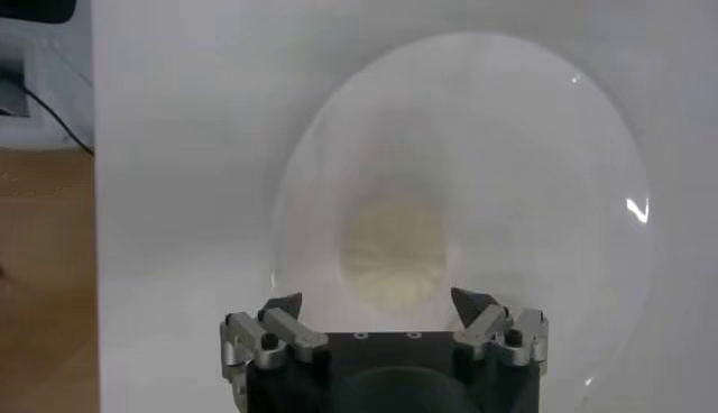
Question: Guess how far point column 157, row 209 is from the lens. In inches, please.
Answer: 9.8 inches.

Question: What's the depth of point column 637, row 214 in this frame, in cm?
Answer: 31.5 centimeters.

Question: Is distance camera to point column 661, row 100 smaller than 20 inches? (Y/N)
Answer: Y.

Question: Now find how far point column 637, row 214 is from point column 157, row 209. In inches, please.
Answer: 15.0 inches.

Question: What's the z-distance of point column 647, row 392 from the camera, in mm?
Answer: 348 millimeters.

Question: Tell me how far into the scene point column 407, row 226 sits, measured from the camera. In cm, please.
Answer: 28.1 centimeters.

